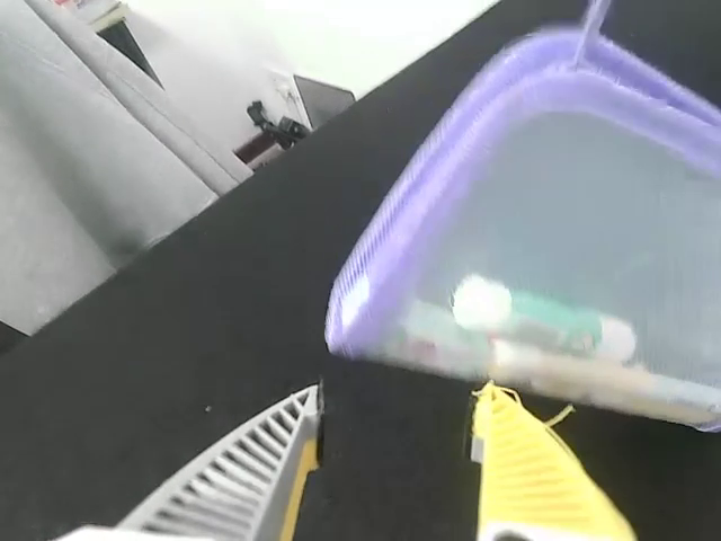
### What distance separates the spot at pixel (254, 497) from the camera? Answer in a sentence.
Along the camera's viewing axis, the spot at pixel (254, 497) is 86 mm out.

